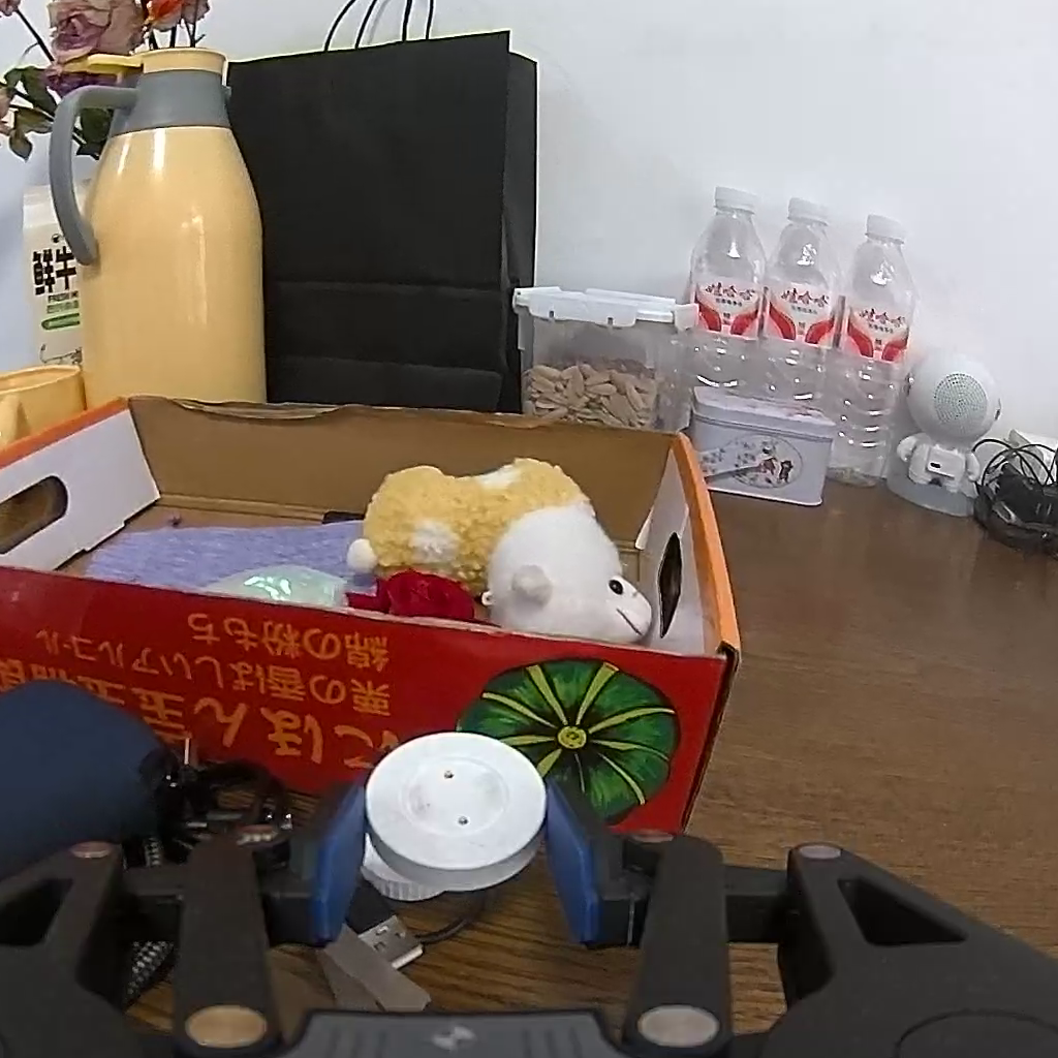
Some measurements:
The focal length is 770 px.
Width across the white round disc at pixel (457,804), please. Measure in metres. 0.028 metres
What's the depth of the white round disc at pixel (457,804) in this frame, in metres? 0.118 metres
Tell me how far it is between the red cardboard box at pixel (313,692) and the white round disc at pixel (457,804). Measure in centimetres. 10.4 centimetres
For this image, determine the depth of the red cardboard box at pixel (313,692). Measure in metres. 0.214 metres
